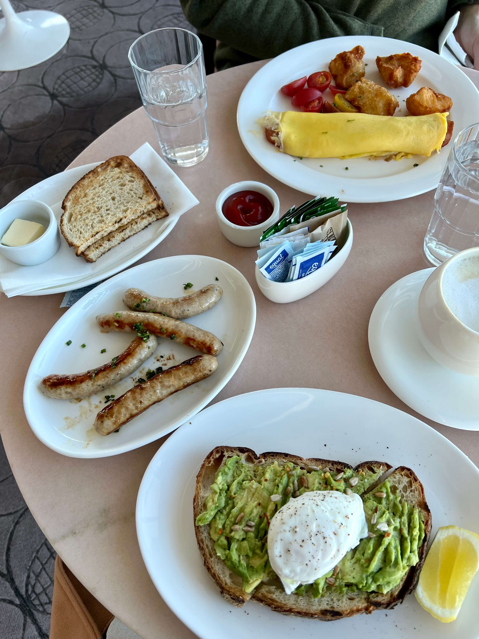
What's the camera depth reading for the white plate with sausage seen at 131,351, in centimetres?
50.3
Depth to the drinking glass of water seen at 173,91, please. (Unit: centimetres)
61.0
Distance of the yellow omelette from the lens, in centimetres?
59.8
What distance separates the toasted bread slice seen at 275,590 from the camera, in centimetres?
41.2
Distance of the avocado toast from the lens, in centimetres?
43.8
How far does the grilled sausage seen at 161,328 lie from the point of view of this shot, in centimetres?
51.4
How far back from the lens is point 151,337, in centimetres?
51.3
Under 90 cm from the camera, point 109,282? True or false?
true
